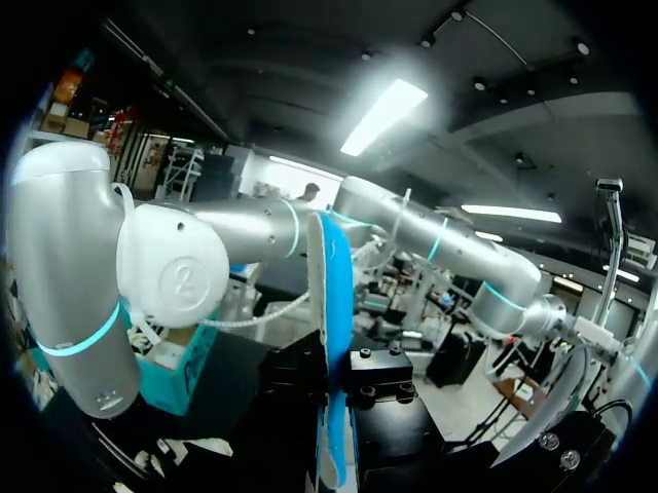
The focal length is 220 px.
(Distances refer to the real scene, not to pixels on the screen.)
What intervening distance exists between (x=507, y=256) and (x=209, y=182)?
76.81 inches

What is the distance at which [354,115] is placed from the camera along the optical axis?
9.488 ft

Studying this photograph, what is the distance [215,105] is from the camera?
267.1cm

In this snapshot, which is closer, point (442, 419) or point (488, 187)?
point (442, 419)

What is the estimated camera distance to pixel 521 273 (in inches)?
12.52

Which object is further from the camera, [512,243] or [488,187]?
[512,243]

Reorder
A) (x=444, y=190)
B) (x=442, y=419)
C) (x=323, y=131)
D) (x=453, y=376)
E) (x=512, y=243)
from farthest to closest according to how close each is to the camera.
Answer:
1. (x=512, y=243)
2. (x=444, y=190)
3. (x=323, y=131)
4. (x=453, y=376)
5. (x=442, y=419)

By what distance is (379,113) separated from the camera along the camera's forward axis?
6.250 feet

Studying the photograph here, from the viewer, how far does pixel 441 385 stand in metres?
1.702

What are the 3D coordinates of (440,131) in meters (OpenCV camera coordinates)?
(1.420, -1.620, 2.350)

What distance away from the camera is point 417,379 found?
6.030 ft

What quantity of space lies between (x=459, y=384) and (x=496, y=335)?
220.3cm

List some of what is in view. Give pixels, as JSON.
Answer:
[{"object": "insole", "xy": [334, 307]}]

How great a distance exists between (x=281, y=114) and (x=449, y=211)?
4.444 meters

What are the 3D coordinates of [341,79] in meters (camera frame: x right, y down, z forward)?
(0.086, -2.166, 2.091)

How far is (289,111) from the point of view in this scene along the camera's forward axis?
3.313 m

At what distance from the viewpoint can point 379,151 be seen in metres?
3.808

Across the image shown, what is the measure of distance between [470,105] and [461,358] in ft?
8.824
